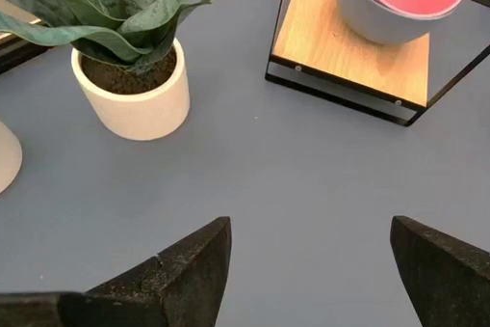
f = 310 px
Under 40 cm from my fingertips to the potted plant seen at column 130, row 46? Answer: yes
